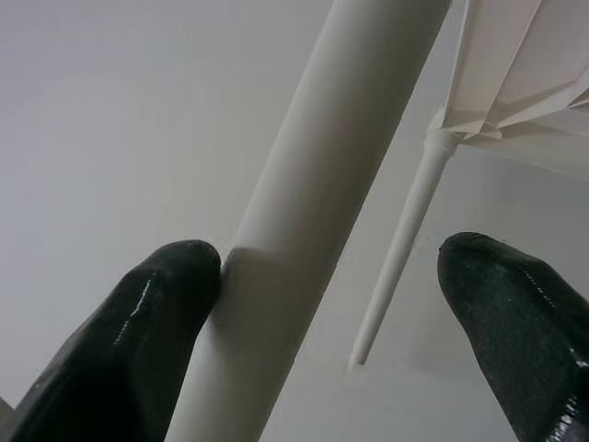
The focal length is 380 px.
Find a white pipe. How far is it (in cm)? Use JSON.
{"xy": [373, 46], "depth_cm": 9.0}
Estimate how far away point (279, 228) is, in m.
0.092
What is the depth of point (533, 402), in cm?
6.4
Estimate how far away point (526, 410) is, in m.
0.066
